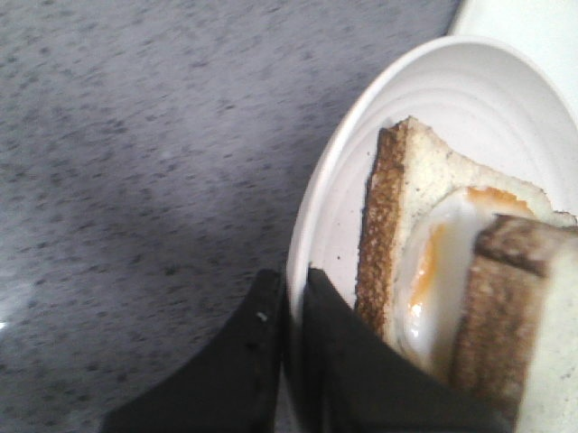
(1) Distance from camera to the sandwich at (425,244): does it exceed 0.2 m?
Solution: no
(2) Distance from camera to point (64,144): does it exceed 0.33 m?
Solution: no
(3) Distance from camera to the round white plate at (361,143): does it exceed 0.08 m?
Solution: yes
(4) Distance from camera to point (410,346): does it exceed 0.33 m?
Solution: no
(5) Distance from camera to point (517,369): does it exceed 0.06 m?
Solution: yes
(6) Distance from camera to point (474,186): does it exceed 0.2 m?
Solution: no
